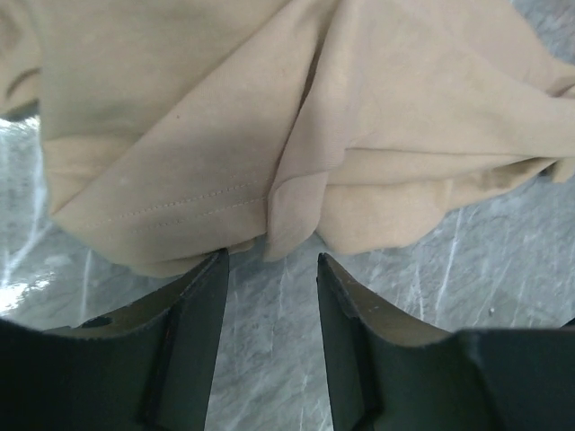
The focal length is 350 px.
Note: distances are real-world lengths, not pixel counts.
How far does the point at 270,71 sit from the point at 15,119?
0.103 m

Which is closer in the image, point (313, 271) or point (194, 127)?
point (194, 127)

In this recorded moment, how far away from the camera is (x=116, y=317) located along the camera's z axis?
0.259ft

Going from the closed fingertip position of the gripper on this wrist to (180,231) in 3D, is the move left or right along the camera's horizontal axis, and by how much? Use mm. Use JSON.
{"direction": "left", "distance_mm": 39}

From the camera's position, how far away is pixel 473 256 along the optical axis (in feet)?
0.983

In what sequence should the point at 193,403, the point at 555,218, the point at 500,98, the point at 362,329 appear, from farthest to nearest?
the point at 555,218
the point at 500,98
the point at 193,403
the point at 362,329

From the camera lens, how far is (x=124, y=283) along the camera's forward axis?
16.6 cm

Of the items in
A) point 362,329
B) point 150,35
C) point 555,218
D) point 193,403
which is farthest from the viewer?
point 555,218

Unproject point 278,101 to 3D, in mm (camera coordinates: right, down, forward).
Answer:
(-3, -46, 138)

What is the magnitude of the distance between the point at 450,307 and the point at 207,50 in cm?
27.1

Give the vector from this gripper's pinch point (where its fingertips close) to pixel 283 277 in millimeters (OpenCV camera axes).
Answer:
(4, 18, 60)

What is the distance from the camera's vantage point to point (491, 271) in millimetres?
318

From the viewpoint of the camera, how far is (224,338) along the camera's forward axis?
0.196 metres

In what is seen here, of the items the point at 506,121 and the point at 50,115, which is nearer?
the point at 50,115

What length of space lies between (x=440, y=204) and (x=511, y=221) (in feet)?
0.480

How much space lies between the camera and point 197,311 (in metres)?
0.099

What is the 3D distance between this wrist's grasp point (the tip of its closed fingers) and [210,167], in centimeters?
4.6

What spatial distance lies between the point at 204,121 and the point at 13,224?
0.090 meters

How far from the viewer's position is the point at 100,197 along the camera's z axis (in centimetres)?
13.6

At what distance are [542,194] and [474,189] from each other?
134 millimetres

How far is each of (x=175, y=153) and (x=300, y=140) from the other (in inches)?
1.93

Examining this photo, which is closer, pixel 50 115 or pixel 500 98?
pixel 50 115

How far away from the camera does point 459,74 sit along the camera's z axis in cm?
18.7

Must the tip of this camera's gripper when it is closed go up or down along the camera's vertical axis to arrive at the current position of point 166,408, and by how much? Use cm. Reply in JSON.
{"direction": "down", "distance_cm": 2.4}

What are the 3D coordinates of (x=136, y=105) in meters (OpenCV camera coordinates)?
(-0.059, -0.044, 0.137)

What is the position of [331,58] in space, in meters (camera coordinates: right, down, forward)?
(0.017, -0.060, 0.133)

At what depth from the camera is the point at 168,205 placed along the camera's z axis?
0.143 metres
